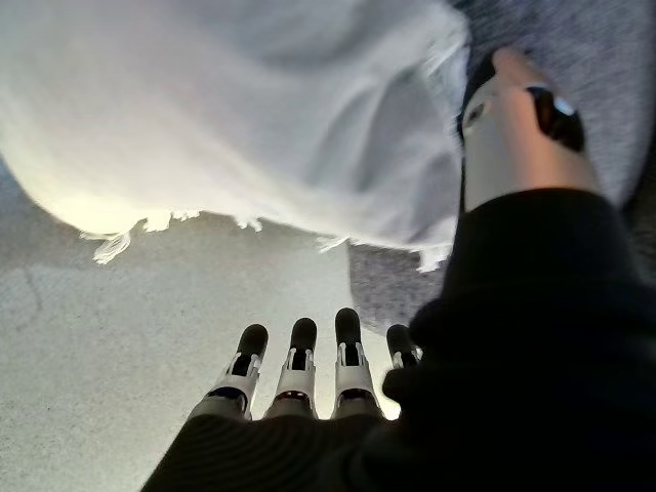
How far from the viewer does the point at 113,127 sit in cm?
14.8

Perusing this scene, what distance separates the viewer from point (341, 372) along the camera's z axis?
11.3 centimetres

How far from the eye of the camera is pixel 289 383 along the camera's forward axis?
107mm

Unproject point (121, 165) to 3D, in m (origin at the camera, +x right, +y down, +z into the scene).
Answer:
(-0.106, -0.044, 0.167)

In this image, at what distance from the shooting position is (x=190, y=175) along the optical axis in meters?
0.150

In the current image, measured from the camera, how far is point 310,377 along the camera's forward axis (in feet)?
0.373

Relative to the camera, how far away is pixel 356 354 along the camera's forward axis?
12.4 centimetres

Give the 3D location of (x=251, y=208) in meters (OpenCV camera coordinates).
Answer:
(-0.034, -0.019, 0.152)

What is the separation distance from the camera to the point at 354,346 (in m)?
0.129

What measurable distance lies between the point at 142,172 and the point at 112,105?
35mm

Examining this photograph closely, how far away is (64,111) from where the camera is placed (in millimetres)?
157

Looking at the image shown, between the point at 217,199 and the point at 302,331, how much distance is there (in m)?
0.077

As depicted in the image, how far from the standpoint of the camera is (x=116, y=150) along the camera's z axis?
0.159m

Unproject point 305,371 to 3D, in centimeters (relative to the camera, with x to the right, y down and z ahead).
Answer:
(-0.6, 4.6, 11.7)
